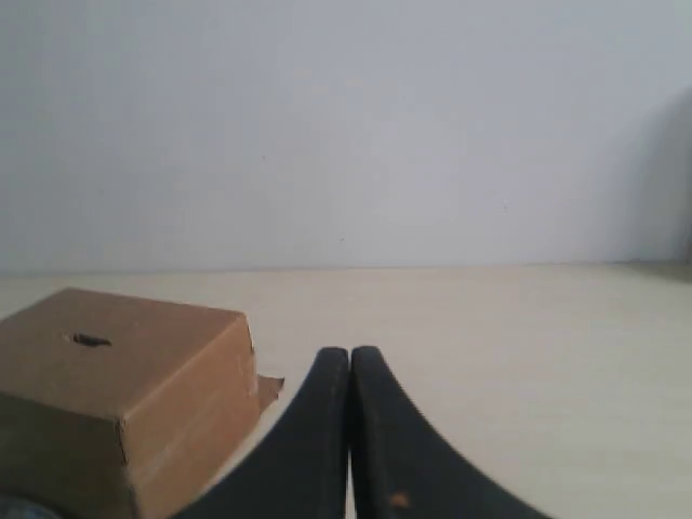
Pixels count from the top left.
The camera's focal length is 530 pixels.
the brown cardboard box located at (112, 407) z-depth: 31.1 centimetres
